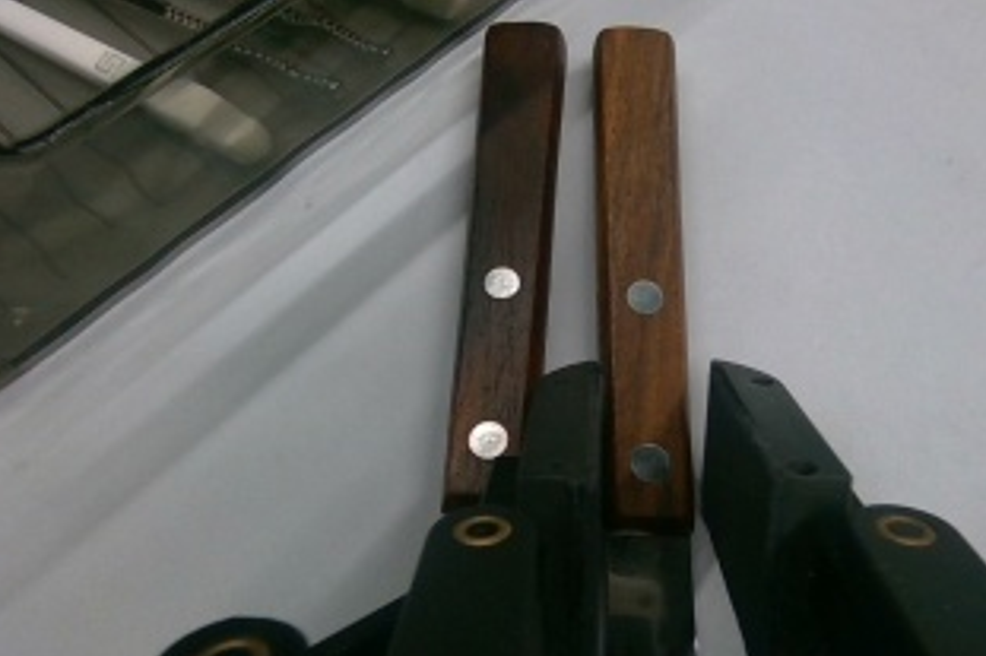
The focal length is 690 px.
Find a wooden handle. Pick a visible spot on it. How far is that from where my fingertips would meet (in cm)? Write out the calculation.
Where the fingertips would meet: pixel (651, 423), depth ≈ 11.4 cm
Wooden handle: pixel (502, 334), depth ≈ 11.1 cm
Ahead = object depth − fingertip depth = 11.1 − 11.4 = -0.3 cm
Right of the fingertips ≈ -2.4 cm
Down from the fingertips ≈ -1.4 cm
Distance = √(ahead² + right² + down²) = √((-0.3)² + (-2.4)² + (-1.4)²) = 2.8 cm
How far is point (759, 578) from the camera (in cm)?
7.4
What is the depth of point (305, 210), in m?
0.130
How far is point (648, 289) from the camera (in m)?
0.099
